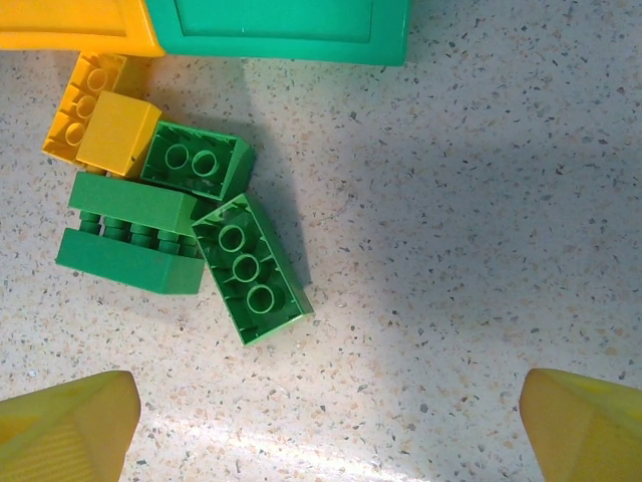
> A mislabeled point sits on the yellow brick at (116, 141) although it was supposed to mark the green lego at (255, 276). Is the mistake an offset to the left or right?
left
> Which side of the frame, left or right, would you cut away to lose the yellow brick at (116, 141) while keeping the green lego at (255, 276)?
left
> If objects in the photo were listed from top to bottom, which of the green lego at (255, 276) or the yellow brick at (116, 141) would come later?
the green lego
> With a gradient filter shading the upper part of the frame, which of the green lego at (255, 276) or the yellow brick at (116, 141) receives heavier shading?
the yellow brick
